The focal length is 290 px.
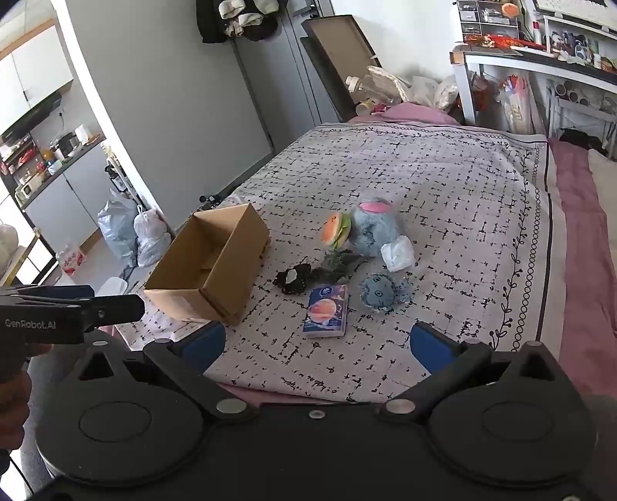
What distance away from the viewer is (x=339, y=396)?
0.949ft

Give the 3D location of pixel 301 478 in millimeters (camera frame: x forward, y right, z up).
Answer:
(37, -3, -38)

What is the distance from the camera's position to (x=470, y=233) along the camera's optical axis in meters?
0.414

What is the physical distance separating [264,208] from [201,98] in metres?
1.253

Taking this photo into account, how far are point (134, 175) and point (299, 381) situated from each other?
4.987 ft

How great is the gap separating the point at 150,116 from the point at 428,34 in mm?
1404

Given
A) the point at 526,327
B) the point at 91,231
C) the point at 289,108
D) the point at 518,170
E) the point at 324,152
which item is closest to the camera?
the point at 526,327

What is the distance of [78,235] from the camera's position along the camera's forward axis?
6.232ft

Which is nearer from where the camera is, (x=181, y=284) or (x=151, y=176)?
(x=181, y=284)

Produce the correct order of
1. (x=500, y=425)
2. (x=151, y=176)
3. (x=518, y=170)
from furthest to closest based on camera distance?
(x=151, y=176) > (x=518, y=170) > (x=500, y=425)

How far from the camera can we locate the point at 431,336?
0.106 m

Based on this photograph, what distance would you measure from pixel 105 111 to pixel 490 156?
62.92 inches

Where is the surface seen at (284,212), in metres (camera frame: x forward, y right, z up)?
(0.614, -0.069, 0.091)

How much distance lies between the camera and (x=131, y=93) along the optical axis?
1.081 m

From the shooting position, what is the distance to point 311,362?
13.33 inches

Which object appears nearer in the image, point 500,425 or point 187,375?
point 500,425

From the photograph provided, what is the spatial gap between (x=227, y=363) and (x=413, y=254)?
0.299 metres

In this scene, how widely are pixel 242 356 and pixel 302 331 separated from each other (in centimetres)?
9.4

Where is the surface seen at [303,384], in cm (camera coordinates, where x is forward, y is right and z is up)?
(31.2, -1.5, -15.2)

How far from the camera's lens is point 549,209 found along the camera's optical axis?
1.277 ft

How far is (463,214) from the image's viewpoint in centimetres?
43.9

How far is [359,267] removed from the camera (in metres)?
0.430
